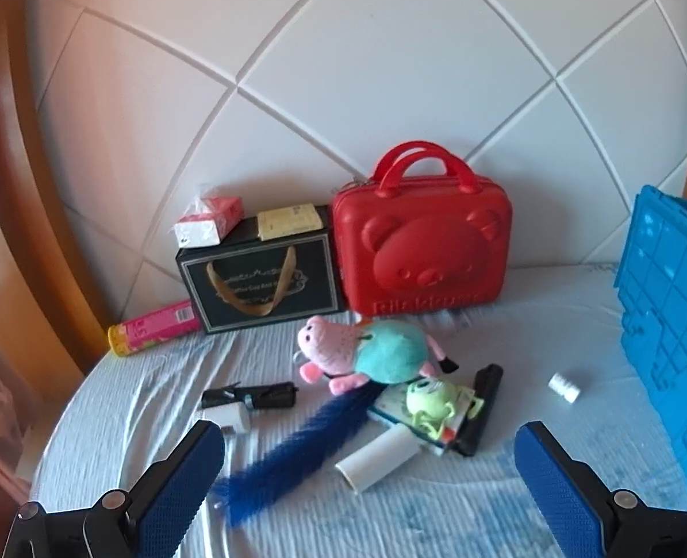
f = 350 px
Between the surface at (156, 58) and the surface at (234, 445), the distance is 68.3 cm.
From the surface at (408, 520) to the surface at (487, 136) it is 65.9 cm.
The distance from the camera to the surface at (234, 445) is 45.8 cm.
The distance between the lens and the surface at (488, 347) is 56.3 cm.
